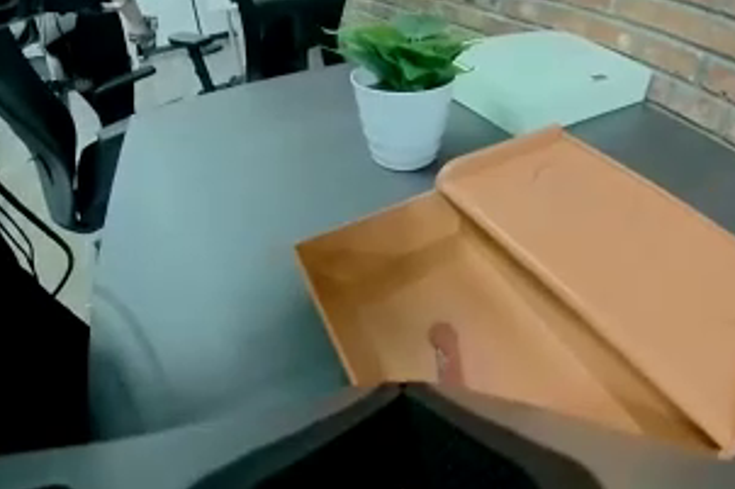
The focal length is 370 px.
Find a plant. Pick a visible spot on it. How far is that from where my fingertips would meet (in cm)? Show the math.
Where the fingertips would meet: pixel (376, 367), depth ≈ 10.7 cm
Plant: pixel (410, 57), depth ≈ 34.4 cm
Ahead = object depth - fingertip depth = 34.4 - 10.7 = 23.7 cm
Right of the fingertips ≈ 1.7 cm
Down from the fingertips ≈ -18.7 cm
Straight-line distance = sqrt(ahead^2 + right^2 + down^2) = sqrt(23.7^2 + 1.7^2 + (-18.7)^2) = 30.2 cm
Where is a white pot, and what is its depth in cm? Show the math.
Pixel: (405, 125)
Edge pixels: (362, 116), (443, 130)
Span in the image = sqrt((443 - 362)^2 + (130 - 116)^2) = 82 px
Physical span ≈ 9.0 cm
Depth = focal length * physical span / span in the image = 370 * 9.0 / 82 = 40.6 cm
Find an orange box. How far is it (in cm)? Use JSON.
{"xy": [551, 280], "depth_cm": 21.9}
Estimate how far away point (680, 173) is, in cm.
42.4
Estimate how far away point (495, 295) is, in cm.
28.2
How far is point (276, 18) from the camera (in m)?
1.106
